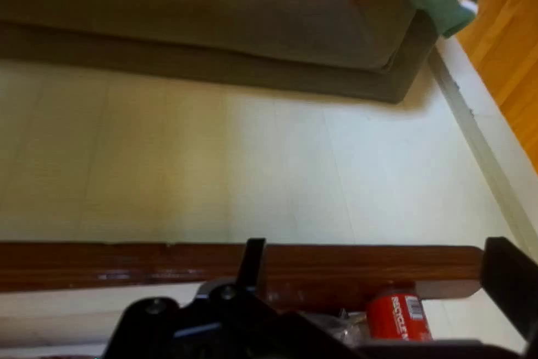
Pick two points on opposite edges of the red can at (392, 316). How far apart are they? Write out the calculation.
Real size ≈ 6.3 cm
Opposite edges: (366, 316), (424, 316)
Size in the image = 424 - 366 = 58 px
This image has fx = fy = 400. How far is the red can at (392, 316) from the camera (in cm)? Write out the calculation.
Depth = focal length * real size / size in the image = 400 * 6.3 / 58 = 43.4 cm
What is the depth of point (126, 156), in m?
0.51
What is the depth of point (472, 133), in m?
0.71
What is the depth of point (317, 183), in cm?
57.5
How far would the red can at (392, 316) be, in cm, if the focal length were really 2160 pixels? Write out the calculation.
Depth = focal length * real size / size in the image = 2160 * 6.3 / 58 = 234.6 cm
